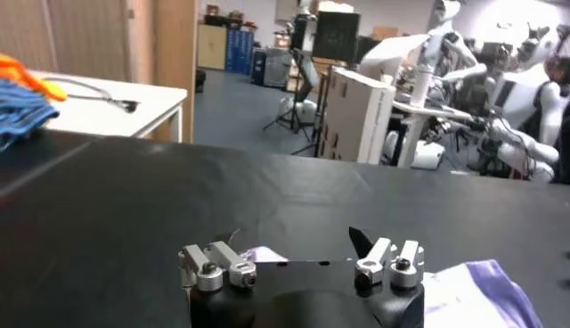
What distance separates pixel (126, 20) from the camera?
1.61 meters
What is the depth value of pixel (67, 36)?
1.70 meters
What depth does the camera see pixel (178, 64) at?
2.02 meters
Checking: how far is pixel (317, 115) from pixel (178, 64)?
1.82 meters
